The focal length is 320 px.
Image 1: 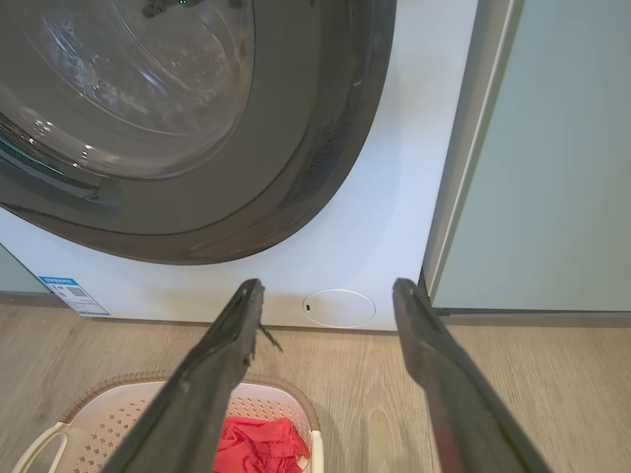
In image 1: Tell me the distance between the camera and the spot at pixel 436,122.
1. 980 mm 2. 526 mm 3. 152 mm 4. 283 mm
4.

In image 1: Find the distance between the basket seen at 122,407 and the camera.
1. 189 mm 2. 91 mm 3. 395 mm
3.

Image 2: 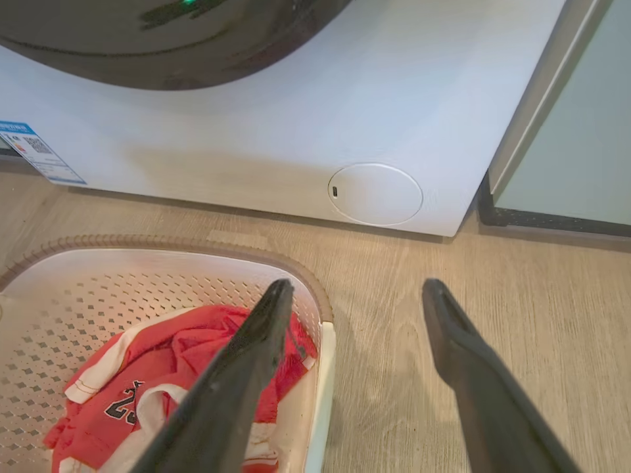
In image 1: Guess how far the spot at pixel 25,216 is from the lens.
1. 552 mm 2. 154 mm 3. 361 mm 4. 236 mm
3.

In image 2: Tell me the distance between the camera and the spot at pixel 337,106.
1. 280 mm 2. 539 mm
1.

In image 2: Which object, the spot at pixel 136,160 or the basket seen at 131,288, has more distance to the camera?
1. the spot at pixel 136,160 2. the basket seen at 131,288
1.

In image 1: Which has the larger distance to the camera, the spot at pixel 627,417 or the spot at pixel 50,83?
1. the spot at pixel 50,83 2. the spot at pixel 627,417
2.

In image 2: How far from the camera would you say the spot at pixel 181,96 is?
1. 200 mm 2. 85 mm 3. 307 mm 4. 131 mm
3.

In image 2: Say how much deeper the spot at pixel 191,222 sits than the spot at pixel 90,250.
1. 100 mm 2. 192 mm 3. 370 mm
2.

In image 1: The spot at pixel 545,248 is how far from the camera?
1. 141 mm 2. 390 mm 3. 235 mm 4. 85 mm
2.

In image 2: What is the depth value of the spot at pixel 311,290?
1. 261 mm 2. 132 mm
1.

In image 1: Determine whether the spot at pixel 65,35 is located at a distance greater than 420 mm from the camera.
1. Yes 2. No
2.

